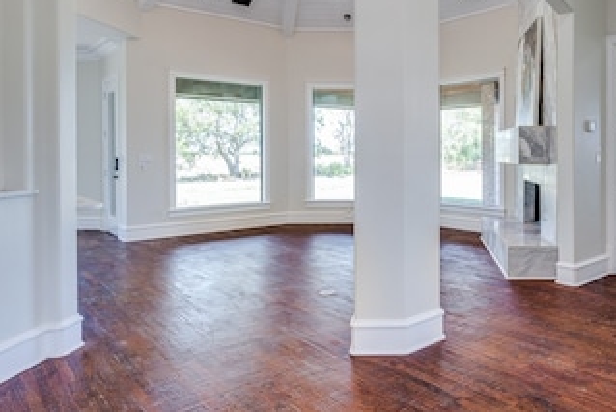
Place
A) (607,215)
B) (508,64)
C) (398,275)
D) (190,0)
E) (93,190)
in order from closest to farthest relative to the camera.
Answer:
(398,275) < (607,215) < (508,64) < (190,0) < (93,190)

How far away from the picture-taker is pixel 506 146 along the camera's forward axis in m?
4.99

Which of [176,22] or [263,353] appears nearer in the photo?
[263,353]

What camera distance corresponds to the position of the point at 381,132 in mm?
2873

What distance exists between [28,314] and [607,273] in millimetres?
4645

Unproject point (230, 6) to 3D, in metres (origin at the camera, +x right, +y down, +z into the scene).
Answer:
(-1.07, -3.03, 7.43)

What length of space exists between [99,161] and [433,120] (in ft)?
23.4

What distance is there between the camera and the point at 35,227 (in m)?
3.31

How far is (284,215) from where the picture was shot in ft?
27.5

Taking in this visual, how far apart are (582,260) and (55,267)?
410cm

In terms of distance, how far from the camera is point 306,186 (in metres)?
8.30

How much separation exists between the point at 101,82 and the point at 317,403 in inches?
290

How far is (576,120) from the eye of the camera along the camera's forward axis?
12.9ft

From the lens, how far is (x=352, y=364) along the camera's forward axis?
2928 millimetres

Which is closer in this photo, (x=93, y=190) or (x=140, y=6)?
(x=140, y=6)

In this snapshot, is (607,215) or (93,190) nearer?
(607,215)

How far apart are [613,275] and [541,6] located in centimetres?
290

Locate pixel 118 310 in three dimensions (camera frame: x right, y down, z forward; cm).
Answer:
(-137, 77, 434)

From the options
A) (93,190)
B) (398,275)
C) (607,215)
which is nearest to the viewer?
(398,275)

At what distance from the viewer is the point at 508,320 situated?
11.2 feet

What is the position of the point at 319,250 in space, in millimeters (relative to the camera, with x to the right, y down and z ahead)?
(237, 528, 6294)

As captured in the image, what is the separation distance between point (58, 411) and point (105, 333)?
1.03 m

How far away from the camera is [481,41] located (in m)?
6.40
